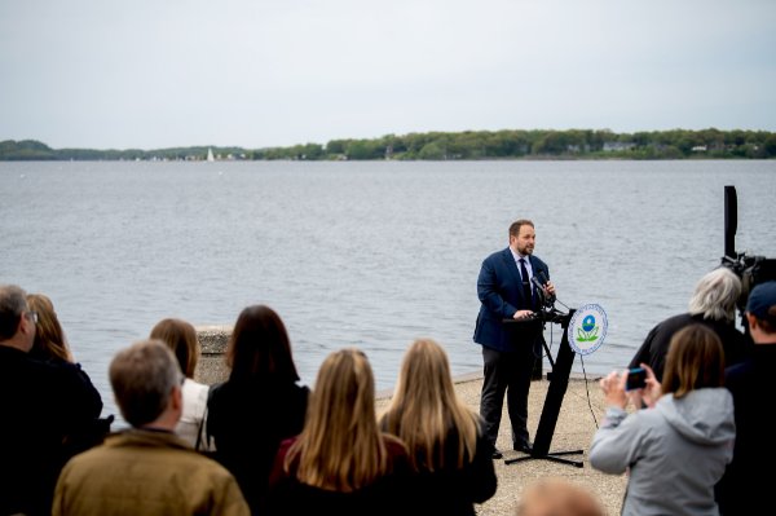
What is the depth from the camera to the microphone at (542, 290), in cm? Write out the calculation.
Edges: (536, 274), (550, 306)
Real size across the view ≈ 29.3 cm
Size in the image = sqrt((550 - 536)^2 + (306 - 274)^2) = 35 px
Focal length ≈ 1050 px
Depth = focal length * real size / size in the image = 1050 * 29.3 / 35 = 879.0 cm
